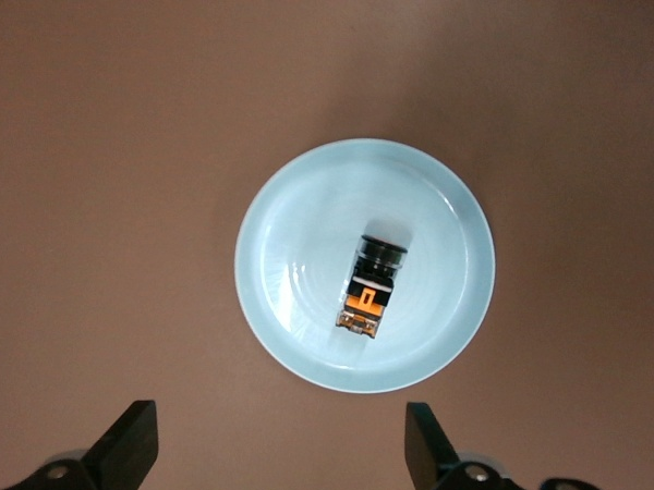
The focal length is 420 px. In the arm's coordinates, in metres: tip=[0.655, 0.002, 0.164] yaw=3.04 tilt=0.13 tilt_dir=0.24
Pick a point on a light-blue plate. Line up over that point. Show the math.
Light-blue plate: at (344, 190)
Going straight down, the gripper lands at: (321, 319)
Offset right in the image ~ 0.019 m
Offset up in the image ~ 0.097 m
Image right, in the arm's axes = (cos(yaw), sin(yaw)) = (cos(3.04), sin(3.04)) = (-0.995, 0.101)
Image up, in the arm's axes = (-sin(yaw), cos(yaw)) = (-0.101, -0.995)
Move = offset right * image right + offset up * image up = 0.019 * (-0.995, 0.101) + 0.097 * (-0.101, -0.995) = (-0.029, -0.095) m
Target = tip + move = (0.655, 0.002) + (-0.029, -0.095) = (0.626, -0.093) m
Distance to move = sqrt((-0.029)**2 + (-0.095)**2) = 0.099 m
Lined up to begin with (within 0.02 m)? 0.099 >= 0.02, so no
